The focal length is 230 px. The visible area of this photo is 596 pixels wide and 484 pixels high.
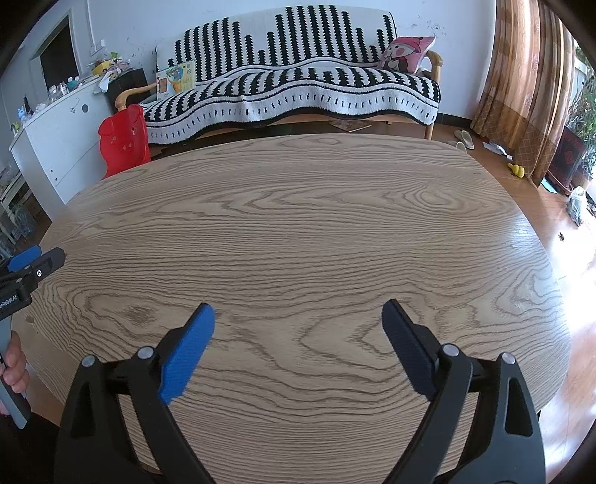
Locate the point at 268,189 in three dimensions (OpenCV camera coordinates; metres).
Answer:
(-0.044, -0.077, 0.319)

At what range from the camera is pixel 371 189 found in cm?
30.4

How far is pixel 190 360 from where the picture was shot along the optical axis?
77 millimetres

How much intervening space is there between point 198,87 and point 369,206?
1155 mm

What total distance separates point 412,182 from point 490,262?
0.552 ft

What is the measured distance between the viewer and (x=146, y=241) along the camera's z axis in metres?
0.279

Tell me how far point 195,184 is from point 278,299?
0.259 m

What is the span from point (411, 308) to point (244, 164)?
33.9 cm

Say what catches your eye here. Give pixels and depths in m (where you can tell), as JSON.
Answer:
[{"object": "yellow toy", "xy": [517, 169]}, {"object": "table", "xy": [298, 223], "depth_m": 0.272}]

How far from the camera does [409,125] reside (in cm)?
147.8

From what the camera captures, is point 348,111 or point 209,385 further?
point 348,111

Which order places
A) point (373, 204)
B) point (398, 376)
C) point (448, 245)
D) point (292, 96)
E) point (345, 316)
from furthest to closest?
point (292, 96), point (373, 204), point (448, 245), point (345, 316), point (398, 376)

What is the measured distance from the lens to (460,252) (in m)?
0.225

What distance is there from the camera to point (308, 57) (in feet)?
3.375

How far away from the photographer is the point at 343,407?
145 millimetres

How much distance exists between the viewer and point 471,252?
0.222 metres

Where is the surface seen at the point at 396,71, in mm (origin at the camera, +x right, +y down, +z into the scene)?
(479, -849, 811)

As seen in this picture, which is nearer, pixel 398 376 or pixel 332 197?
pixel 398 376
